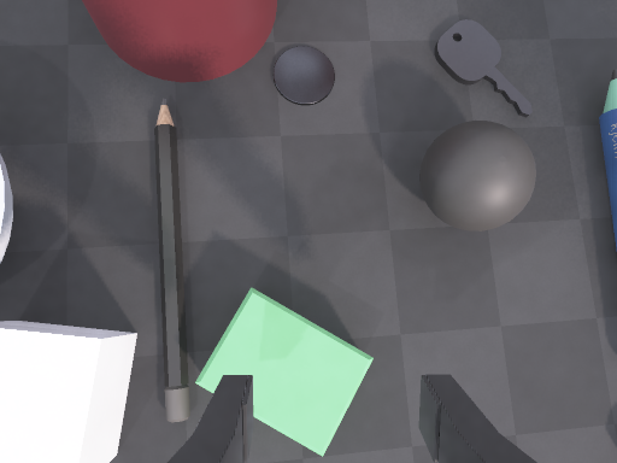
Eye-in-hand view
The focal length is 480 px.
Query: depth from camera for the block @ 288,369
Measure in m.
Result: 0.157 meters
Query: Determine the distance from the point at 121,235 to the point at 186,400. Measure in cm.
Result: 6.4 centimeters
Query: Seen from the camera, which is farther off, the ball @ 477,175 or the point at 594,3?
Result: the point at 594,3
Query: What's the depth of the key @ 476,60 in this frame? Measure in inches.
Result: 8.0 inches
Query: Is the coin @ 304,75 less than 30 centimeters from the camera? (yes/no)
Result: yes
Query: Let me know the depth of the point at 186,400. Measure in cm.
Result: 16.6 centimeters
